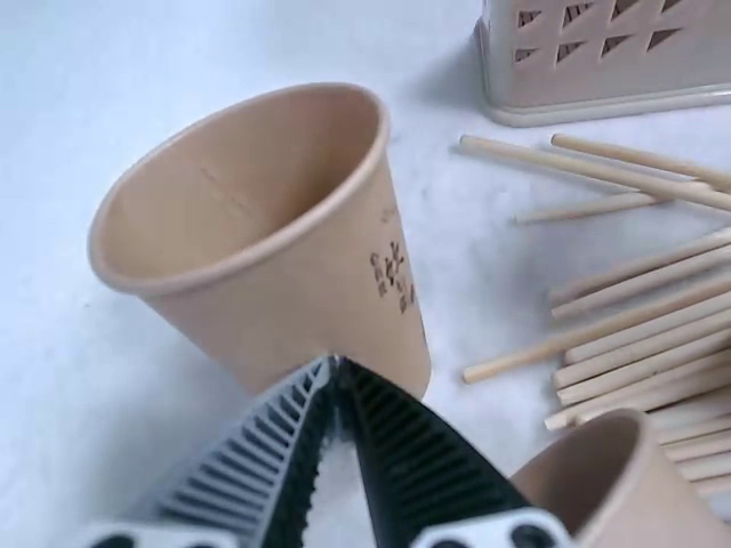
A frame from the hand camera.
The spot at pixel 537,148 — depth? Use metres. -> 0.184 m
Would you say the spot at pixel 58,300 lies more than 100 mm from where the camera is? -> yes
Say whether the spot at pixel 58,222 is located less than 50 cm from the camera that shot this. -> yes
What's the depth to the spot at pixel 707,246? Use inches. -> 6.3 in
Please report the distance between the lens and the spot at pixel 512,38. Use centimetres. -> 16.2 cm
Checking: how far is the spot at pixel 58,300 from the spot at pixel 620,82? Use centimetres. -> 21.7 cm
